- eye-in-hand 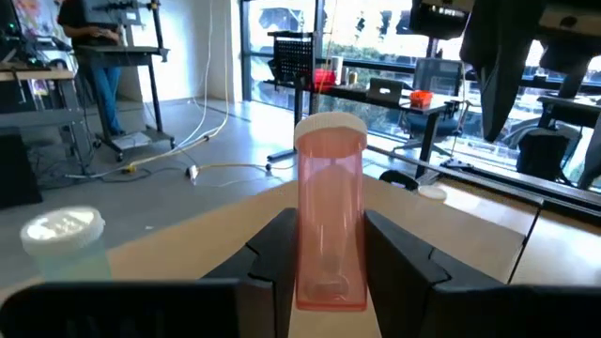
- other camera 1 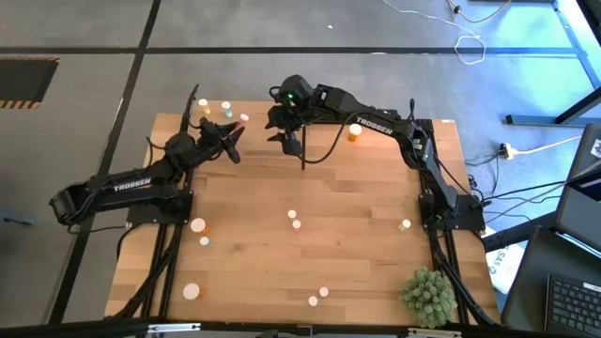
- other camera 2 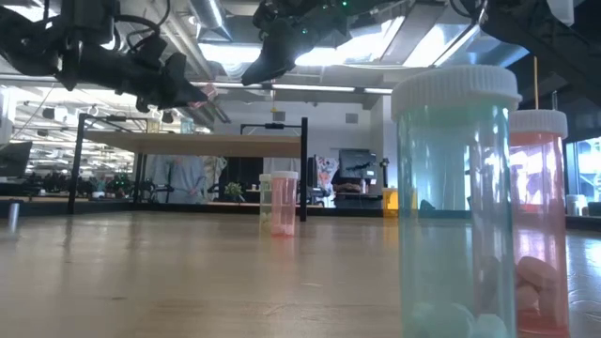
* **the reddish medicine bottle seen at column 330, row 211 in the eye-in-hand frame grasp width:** 0.02 metres
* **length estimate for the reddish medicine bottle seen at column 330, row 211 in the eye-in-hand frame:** 0.07 metres
